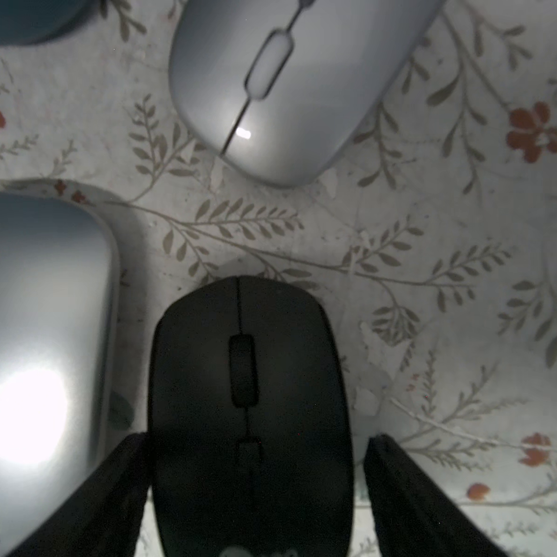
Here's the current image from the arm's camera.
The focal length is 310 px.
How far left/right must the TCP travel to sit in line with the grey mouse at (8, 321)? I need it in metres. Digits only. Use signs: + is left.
0.071
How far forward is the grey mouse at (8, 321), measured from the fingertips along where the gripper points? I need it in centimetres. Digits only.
0.8
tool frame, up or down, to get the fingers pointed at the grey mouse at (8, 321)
up
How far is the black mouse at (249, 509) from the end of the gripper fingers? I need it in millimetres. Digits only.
16
